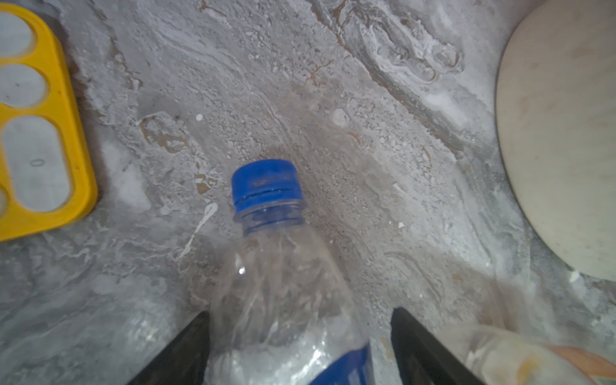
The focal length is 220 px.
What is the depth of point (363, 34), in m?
0.137
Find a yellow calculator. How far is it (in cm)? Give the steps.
Position in the image: (48, 183)
Opposite edges: (48, 27), (48, 229)
Size in the image = 229 - 27 = 202 px
Physical size: about 7.8 cm
Depth = focal length * physical size / size in the image = 220 * 7.8 / 202 = 8.5 cm
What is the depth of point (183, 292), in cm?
10.0
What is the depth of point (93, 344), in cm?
9.1
